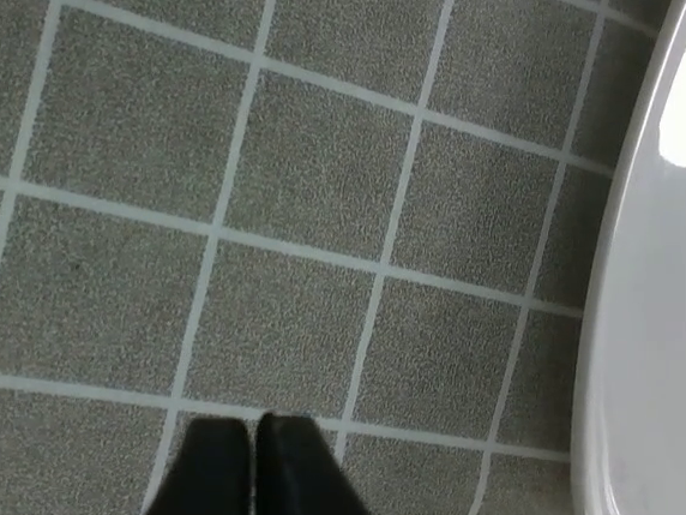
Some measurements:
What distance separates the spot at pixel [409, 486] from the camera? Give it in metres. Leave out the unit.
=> 0.289
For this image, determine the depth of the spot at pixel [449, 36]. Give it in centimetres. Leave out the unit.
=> 27.5
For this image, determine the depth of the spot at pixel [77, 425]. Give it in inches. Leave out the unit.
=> 9.1
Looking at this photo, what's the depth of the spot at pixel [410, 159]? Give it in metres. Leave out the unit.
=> 0.274
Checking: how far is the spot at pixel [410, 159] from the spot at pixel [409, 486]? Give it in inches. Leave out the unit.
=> 3.4
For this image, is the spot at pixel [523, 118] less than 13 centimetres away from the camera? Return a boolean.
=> false
